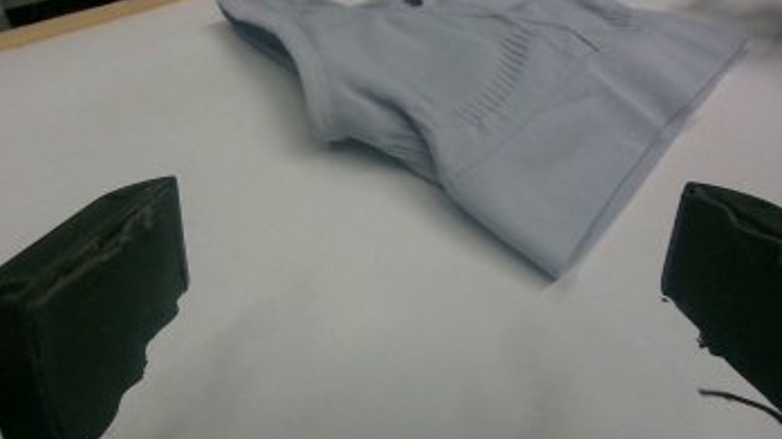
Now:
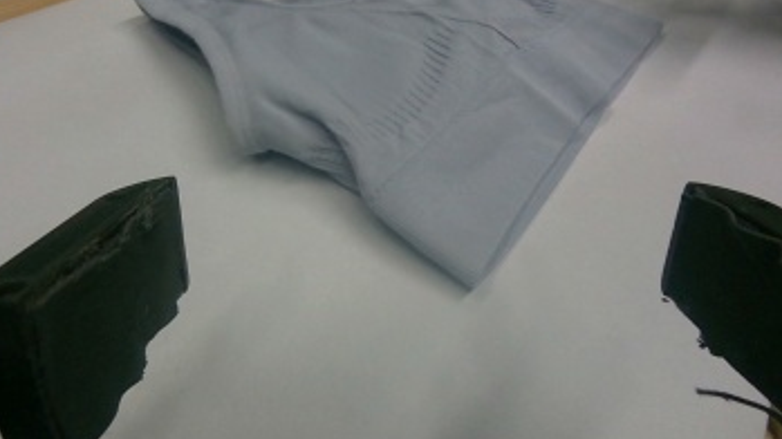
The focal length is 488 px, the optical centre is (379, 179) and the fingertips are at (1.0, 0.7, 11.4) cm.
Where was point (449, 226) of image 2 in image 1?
[531, 216]
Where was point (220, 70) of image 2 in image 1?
[302, 60]
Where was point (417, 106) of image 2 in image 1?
[496, 100]
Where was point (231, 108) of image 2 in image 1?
[312, 95]
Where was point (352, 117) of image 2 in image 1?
[431, 107]
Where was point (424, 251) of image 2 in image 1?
[505, 239]
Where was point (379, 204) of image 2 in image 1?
[459, 190]
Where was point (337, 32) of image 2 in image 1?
[413, 31]
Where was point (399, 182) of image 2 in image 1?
[480, 170]
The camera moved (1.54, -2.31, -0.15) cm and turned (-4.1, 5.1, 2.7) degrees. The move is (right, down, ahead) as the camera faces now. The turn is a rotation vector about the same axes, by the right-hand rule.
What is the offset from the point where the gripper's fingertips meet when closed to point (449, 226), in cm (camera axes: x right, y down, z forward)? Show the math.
Match in image 1: (531, 216)
Lens distortion: small
With the camera's turn undone = (531, 216) rotated by (4.1, -5.1, -2.7) degrees = (485, 175)
Shift in y = 175 - 226 = -51 px
Pixels from centre = 175 - 179 = -4 px
Depth = (focal length × move down - pixels from centre × move ahead) / shift = (488 × (-2.31) - (-4) × (-0.15)) / (-51) = (-1127.28 - 0.6) / (-51) = -1127.88 / (-51) = 22.1 cm
Right of the camera = (x - centre x) × depth / focal length = (449 - 379) × 22.1 / 488 = 3.2 cm
Down from the camera = (y - centre y) × depth / focal length = (226 - 179) × 22.1 / 488 = 2.1 cm
From the fingertips = (right, down, depth) - fingertips = (3.2, 2.1, 22.1) - (1.0, 0.7, 11.4) = (2.2, 1.4, 10.7) cm
Between the fingers? no
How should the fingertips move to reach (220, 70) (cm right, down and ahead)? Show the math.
Match in image 1: (302, 60)
Lens distortion: small
With the camera's turn undone = (302, 60) rotated by (4.1, -5.1, -2.7) degrees = (248, 25)
Shift in y = 25 - 70 = -45 px
Pixels from centre = 25 - 179 = -154 px
Depth = (focal length × move down - pixels from centre × move ahead) / shift = (488 × (-2.31) - (-154) × (-0.15)) / (-45) = (-1127.28 - 23.1) / (-45) = -1150.38 / (-45) = 25.6 cm
Right of the camera = (x - centre x) × depth / focal length = (220 - 379) × 25.6 / 488 = -8.3 cm
Down from the camera = (y - centre y) × depth / focal length = (70 - 179) × 25.6 / 488 = -5.7 cm
From the fingertips = (right, down, depth) - fingertips = (-8.3, -5.7, 25.6) - (1.0, 0.7, 11.4) = (-9.3, -6.4, 14.2) cm
Between the fingers? no
